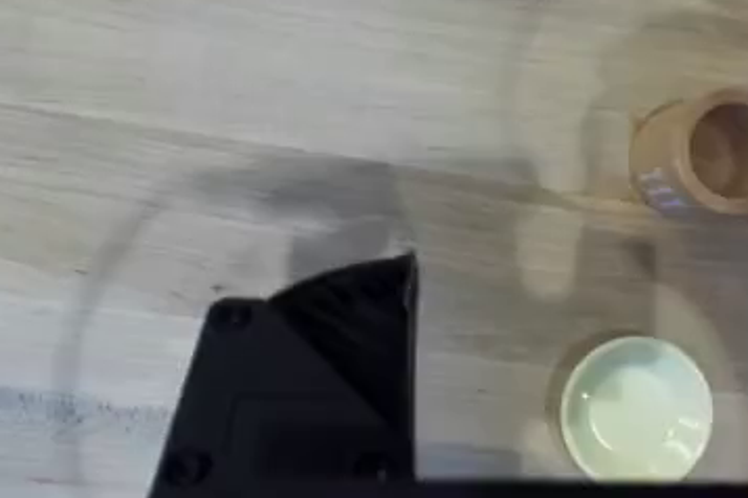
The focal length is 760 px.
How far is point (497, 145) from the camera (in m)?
0.396
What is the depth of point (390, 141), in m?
0.391
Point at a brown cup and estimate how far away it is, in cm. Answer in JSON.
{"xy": [709, 157], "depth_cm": 39.1}
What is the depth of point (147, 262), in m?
0.380
